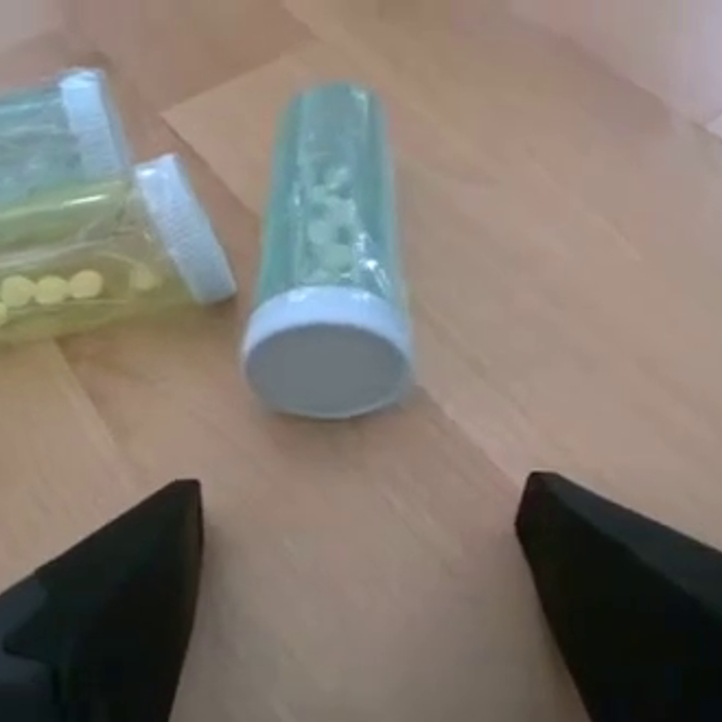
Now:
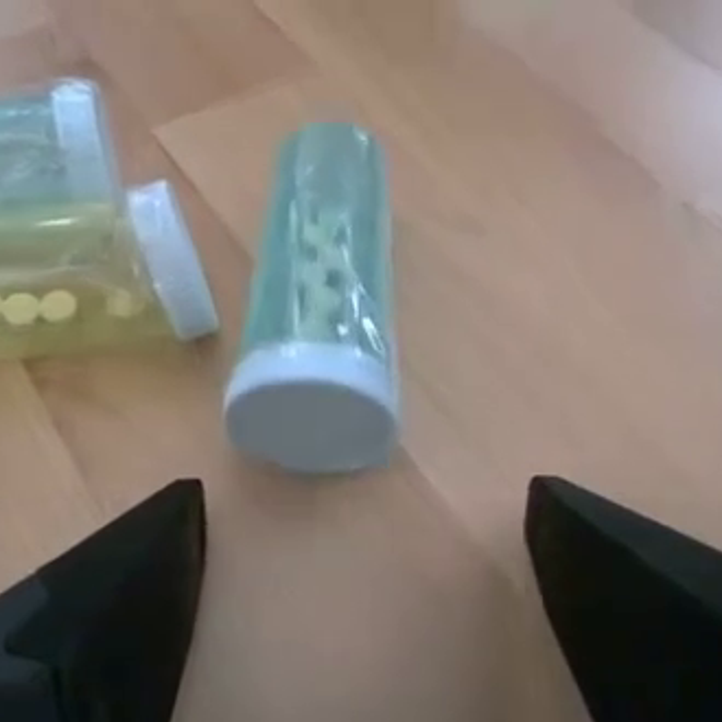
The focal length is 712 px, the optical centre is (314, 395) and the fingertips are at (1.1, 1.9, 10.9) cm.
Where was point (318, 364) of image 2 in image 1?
[326, 307]
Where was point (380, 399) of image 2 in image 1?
[391, 337]
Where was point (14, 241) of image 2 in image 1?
[36, 225]
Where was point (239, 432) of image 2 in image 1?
[259, 382]
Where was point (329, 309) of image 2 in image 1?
[339, 262]
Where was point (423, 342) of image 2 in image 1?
[435, 290]
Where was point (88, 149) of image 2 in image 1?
[98, 134]
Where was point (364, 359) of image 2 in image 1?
[372, 301]
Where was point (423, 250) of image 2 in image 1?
[430, 201]
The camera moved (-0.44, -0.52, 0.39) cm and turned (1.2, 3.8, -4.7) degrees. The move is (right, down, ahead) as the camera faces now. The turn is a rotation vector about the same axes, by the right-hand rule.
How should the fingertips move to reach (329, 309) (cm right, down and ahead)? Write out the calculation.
Same point in image 1: (339, 262)
Lens distortion: small
Corrected for the turn = (339, 262) rotated by (-1.2, -3.8, 4.7) degrees = (302, 278)
Disparity in y = 278 - 309 = -31 px
Pixels from centre = 278 - 395 = -117 px
Depth = (focal length * move down - pixels from centre * move ahead) / disparity = (712 * (-0.52) - (-117) * 0.39) / (-31) = (-370.24 - (-45.63)) / (-31) = -324.61 / (-31) = 10.5 cm
Right of the camera = (x - centre x) * depth / focal length = (329 - 314) * 10.5 / 712 = 0.2 cm
Down from the camera = (y - centre y) * depth / focal length = (309 - 395) * 10.5 / 712 = -1.3 cm
Offset = (right, down, depth) - fingertips = (0.2, -1.3, 10.5) - (1.1, 1.9, 10.9) = (-0.9, -3.2, -0.4) cm
Is that point where the fingertips would close? no
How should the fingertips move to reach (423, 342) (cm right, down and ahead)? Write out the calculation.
Same point in image 1: (435, 290)
Lens distortion: small
Corrected for the turn = (435, 290) rotated by (-1.2, -3.8, 4.7) degrees = (394, 314)
Disparity in x = 394 - 423 = -29 px
Pixels from centre = 394 - 314 = 80 px
Depth = (focal length * move right - pixels from centre * move ahead) / disparity = (712 * (-0.44) - 80 * 0.39) / (-29) = (-313.28 - 31.2) / (-29) = -344.48 / (-29) = 11.9 cm
Right of the camera = (x - centre x) * depth / focal length = (423 - 314) * 11.9 / 712 = 1.8 cm
Down from the camera = (y - centre y) * depth / focal length = (342 - 395) * 11.9 / 712 = -0.9 cm
Offset = (right, down, depth) - fingertips = (1.8, -0.9, 11.9) - (1.1, 1.9, 10.9) = (0.7, -2.8, 1.0) cm
Is that point where the fingertips would close? no
